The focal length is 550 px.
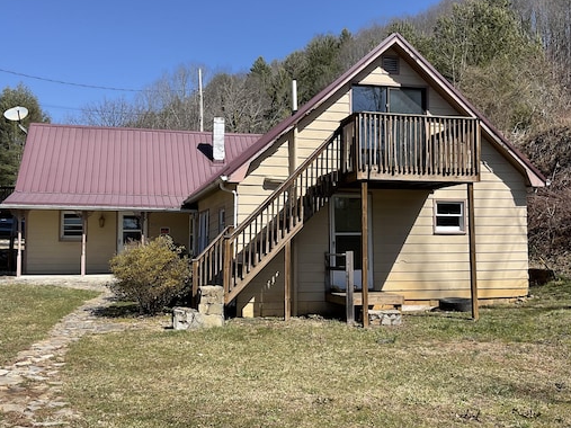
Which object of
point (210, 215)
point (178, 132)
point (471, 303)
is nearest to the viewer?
point (471, 303)

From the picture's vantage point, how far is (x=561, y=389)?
6479 mm

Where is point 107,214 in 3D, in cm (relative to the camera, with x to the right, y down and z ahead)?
(-643, 2, 1990)

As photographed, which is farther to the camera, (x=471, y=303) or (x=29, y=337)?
(x=471, y=303)

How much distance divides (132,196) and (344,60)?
2726 centimetres

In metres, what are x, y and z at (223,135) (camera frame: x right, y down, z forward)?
(-2.41, -3.04, 21.47)

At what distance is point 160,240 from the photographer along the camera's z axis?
1194cm

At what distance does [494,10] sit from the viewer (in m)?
29.4

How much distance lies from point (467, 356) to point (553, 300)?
243 inches

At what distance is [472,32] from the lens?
28.9m

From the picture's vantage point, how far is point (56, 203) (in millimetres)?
18107

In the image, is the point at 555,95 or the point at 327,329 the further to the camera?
the point at 555,95

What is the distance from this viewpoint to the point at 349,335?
994 cm

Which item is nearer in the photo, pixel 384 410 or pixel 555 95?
pixel 384 410

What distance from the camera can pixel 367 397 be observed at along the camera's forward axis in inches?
240

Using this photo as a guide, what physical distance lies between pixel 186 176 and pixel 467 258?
11258mm

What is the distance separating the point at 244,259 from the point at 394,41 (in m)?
6.15

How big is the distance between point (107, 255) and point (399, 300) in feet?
39.1

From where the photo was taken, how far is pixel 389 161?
11.1 meters

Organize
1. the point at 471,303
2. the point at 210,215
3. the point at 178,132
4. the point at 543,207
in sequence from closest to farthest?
the point at 471,303, the point at 210,215, the point at 543,207, the point at 178,132

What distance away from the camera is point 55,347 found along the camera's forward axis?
8489 millimetres

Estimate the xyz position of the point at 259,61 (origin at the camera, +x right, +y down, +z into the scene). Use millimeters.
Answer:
(-2233, -13109, 47646)

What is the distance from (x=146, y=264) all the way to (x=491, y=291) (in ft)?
27.3
